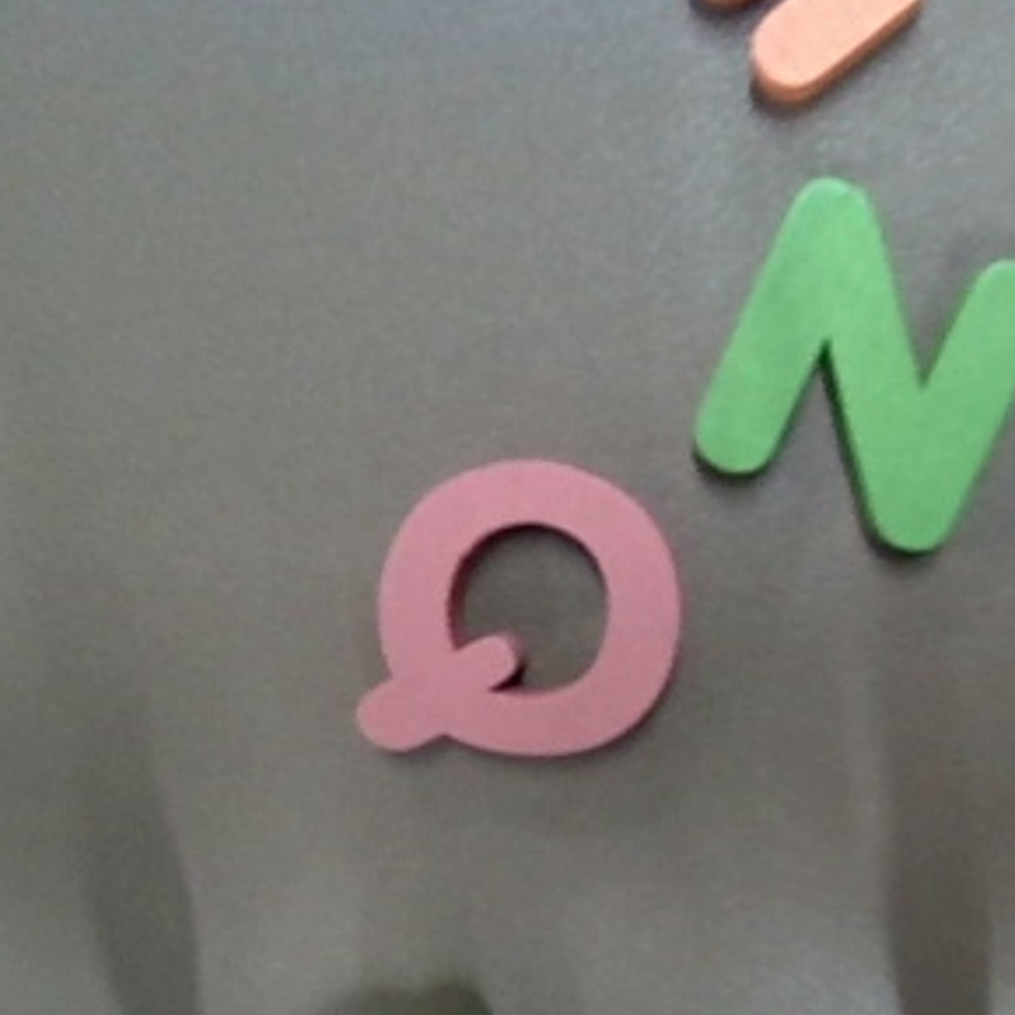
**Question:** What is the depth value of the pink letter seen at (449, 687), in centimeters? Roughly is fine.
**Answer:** I'd say 15 centimeters.

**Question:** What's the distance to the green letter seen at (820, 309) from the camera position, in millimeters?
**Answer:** About 140 millimeters.

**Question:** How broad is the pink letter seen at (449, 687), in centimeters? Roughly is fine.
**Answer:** Somewhere near 3 centimeters.

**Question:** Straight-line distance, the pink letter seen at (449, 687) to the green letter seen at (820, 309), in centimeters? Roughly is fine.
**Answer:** Roughly 6 centimeters.

